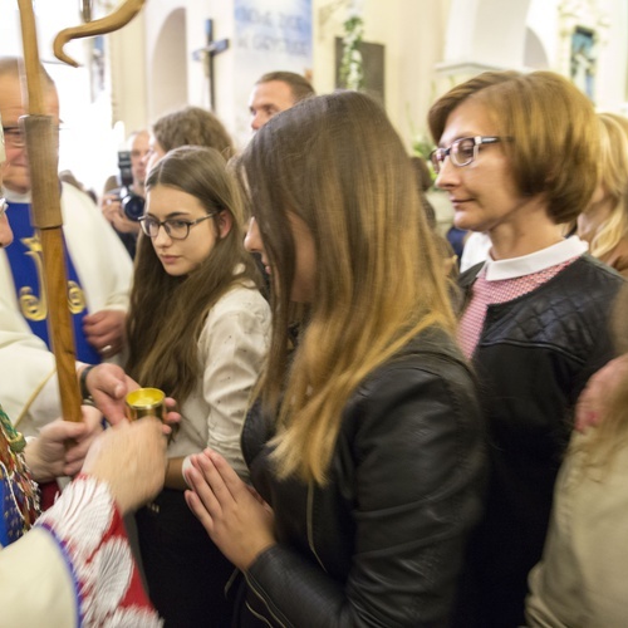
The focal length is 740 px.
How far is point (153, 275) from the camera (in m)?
1.497
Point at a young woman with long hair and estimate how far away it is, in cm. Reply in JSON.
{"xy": [195, 361], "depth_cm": 130.8}
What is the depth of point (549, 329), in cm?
112.1
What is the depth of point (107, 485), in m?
0.868
